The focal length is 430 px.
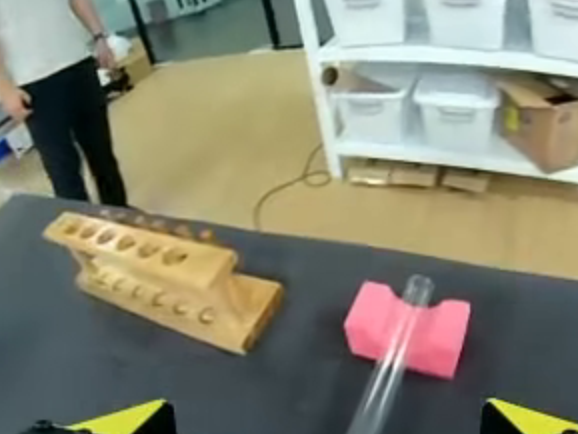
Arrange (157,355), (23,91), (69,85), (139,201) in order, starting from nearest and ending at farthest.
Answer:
(157,355) → (23,91) → (69,85) → (139,201)

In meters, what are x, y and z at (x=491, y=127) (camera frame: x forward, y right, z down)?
(1.504, 0.780, -0.371)

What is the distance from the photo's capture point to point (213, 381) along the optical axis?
12.36 inches

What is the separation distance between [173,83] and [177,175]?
5.495 ft

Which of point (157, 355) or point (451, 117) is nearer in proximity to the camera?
point (157, 355)

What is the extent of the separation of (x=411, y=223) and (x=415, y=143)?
1.050 ft

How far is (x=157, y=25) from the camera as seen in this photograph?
154.37 inches

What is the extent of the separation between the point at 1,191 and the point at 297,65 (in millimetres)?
2506

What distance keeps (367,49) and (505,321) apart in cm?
127.1

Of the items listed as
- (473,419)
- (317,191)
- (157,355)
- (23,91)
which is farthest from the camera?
(317,191)

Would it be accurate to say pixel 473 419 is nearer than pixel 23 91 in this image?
Yes

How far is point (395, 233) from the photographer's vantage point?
148.7 centimetres

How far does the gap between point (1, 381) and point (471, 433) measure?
1.500 feet

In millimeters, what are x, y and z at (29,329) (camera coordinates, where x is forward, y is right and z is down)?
(410, -305, 119)

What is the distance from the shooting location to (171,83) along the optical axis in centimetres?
354.4

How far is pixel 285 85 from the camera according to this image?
2836mm

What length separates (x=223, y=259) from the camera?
0.952 ft

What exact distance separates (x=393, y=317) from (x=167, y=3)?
4.270 meters

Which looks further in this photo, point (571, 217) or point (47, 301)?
point (571, 217)

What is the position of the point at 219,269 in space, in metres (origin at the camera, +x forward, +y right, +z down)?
(0.283, -0.048, 0.035)

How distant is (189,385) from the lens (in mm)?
315

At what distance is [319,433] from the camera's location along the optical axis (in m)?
0.261

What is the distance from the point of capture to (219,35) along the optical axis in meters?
3.730
